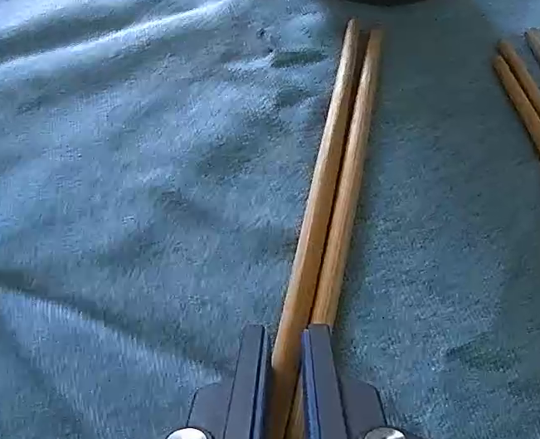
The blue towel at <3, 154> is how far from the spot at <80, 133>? 1.3 in.
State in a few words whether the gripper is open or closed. Partly open
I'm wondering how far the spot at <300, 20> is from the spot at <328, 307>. 5.0 in.
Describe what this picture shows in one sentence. A gripper with dark jaws is positioned at a pair of wooden chopsticks lying on a wrinkled blue-green cloth, with more wooden sticks at the right edge and part of a dark object at the top.
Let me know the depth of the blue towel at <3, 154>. 6.9 in.
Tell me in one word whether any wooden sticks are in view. Yes
